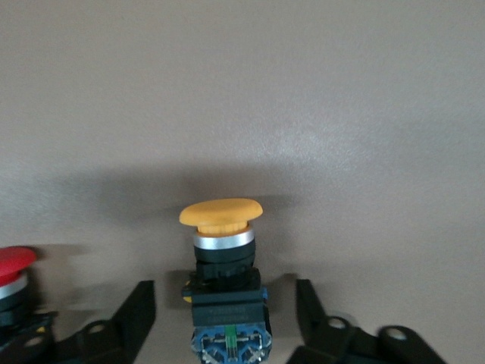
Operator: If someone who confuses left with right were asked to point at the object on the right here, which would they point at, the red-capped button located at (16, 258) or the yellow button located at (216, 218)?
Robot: The red-capped button
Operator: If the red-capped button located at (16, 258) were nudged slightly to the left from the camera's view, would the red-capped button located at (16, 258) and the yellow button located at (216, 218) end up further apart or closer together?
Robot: Further apart
